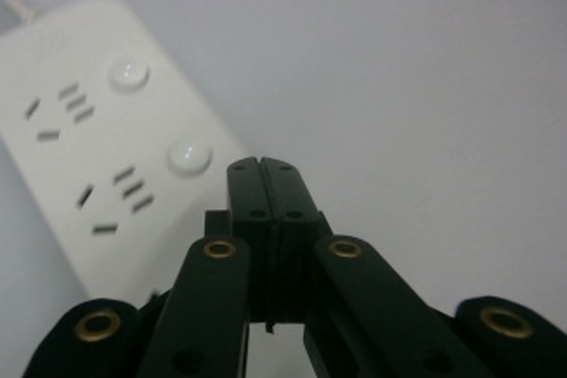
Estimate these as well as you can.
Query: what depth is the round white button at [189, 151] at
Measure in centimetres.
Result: 12.6
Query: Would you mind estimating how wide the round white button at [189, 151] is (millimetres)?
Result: 14
